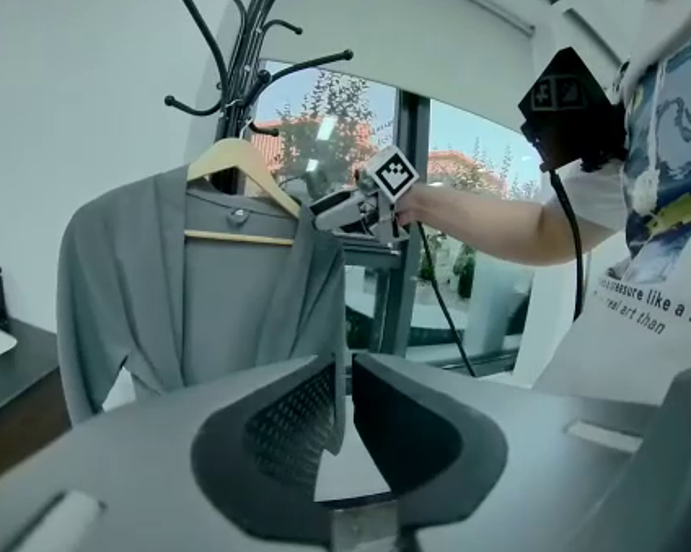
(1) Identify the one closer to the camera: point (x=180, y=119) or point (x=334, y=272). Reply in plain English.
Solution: Point (x=334, y=272), by the look of it.
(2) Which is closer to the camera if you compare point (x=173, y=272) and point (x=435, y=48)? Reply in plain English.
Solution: point (x=173, y=272)
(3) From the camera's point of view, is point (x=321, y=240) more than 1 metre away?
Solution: no
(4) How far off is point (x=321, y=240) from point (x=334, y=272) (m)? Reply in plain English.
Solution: Somewhere around 0.065 metres.
